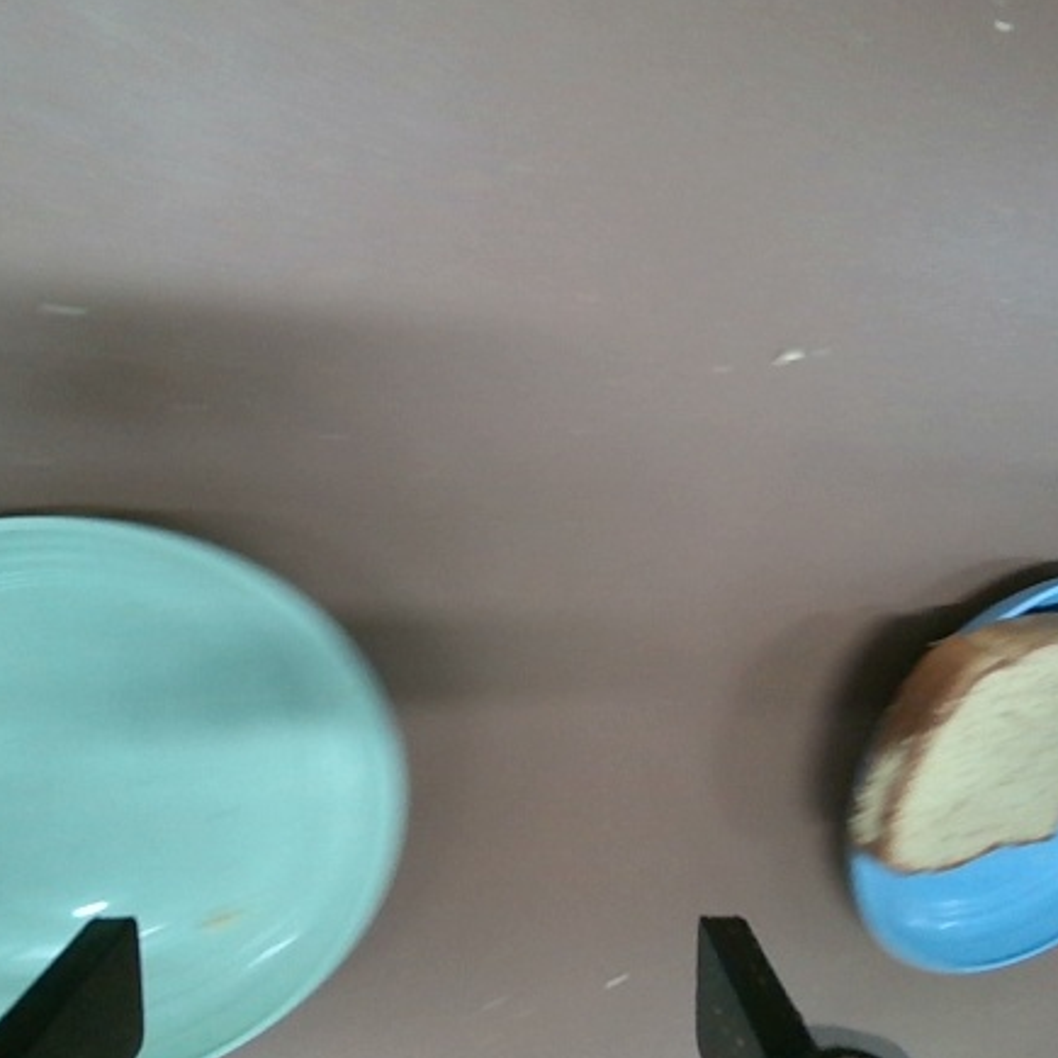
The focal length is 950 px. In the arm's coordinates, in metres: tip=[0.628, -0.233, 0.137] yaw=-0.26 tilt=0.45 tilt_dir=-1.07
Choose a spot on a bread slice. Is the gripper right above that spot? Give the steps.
Bread slice: at (991, 728)
Where the gripper would land: (300, 619)
Error right in the picture: about 0.248 m
Error up in the picture: about -0.075 m
Picture right, in the arm's axes = (cos(yaw), sin(yaw)) = (cos(-0.26), sin(-0.26)) = (0.966, -0.257)
Picture up, in the arm's axes = (-sin(yaw), cos(yaw)) = (0.257, 0.966)
Move = error right * picture right + error up * picture up = 0.248 * (0.966, -0.257) + (-0.075) * (0.257, 0.966) = (0.220, -0.136) m
New position = tip + move = (0.628, -0.233) + (0.220, -0.136) = (0.848, -0.369) m
Distance to move = sqrt(0.220^2 + (-0.136)^2) = 0.259 m
Lined up (within 0.02 m)? 0.259 >= 0.02, so no
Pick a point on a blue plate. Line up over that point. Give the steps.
Blue plate: at (1005, 908)
Where the gripper would land: (300, 619)
Error right in the picture: about 0.303 m
Error up in the picture: about -0.196 m
Picture right, in the arm's axes = (cos(yaw), sin(yaw)) = (cos(-0.26), sin(-0.26)) = (0.966, -0.257)
Picture up, in the arm's axes = (-sin(yaw), cos(yaw)) = (0.257, 0.966)
Move = error right * picture right + error up * picture up = 0.303 * (0.966, -0.257) + (-0.196) * (0.257, 0.966) = (0.242, -0.267) m
New position = tip + move = (0.628, -0.233) + (0.242, -0.267) = (0.870, -0.500) m
Distance to move = sqrt(0.242^2 + (-0.267)^2) = 0.360 m
Lined up already (within 0.02 m)? 0.360 >= 0.02, so no
